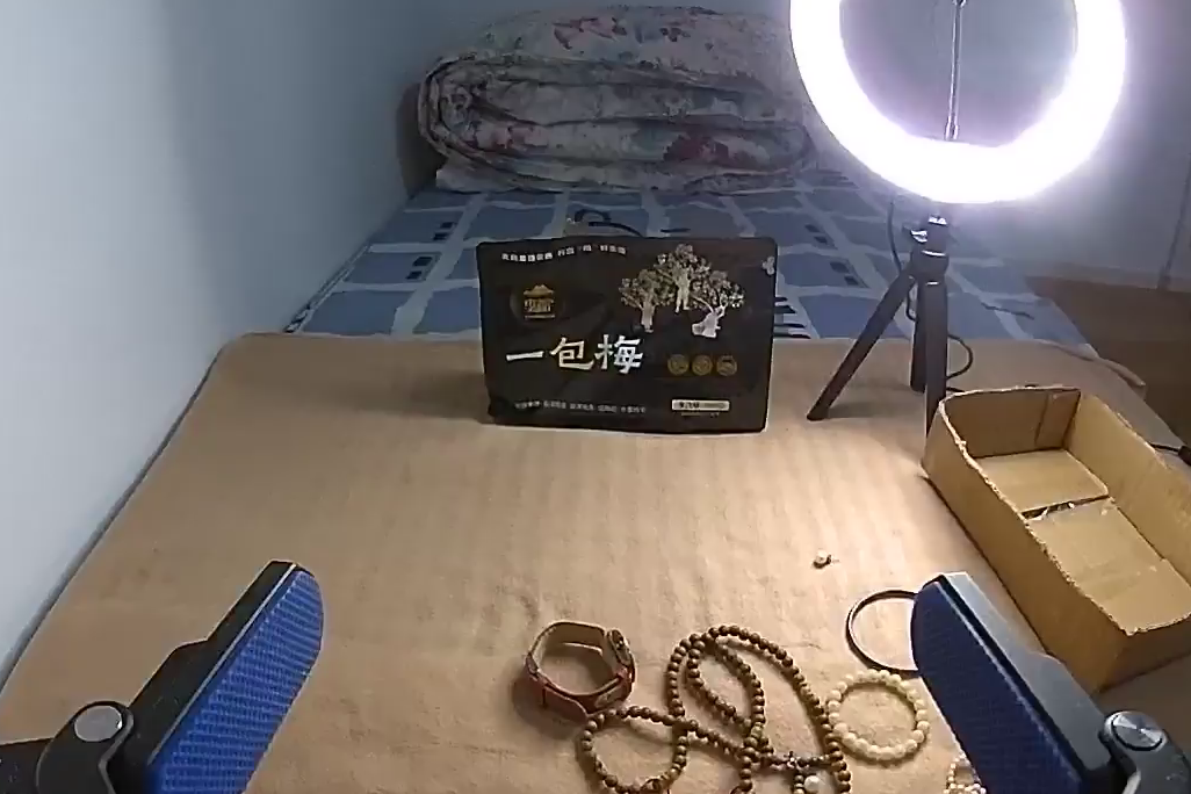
[request] Report the depth value at the black snack bag @ (604,332). Reply in plain English.
[reply] Depth: 58.1 centimeters.
[request] For a 34 centimeters opening, is the black snack bag @ (604,332) narrow enough?
[reply] Yes
[request] Report the longest visible dimension of the black snack bag @ (604,332). Reply in plain English.
[reply] around 23.5 centimeters
[request] Where along the depth axis is the cardboard box @ (1119,562), counting from the camera? Reply in plain English.
[reply] Estimated at 42.2 centimeters.
